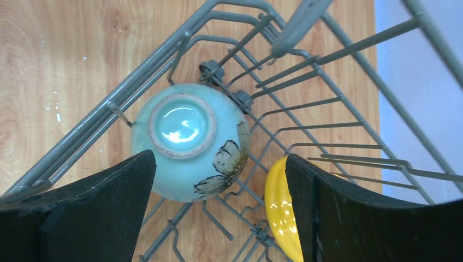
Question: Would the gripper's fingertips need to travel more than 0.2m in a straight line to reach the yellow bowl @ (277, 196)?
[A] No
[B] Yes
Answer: [A]

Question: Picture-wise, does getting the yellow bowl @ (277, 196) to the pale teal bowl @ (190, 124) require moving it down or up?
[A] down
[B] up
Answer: [B]

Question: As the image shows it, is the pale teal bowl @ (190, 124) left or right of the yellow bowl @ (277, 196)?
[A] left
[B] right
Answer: [A]

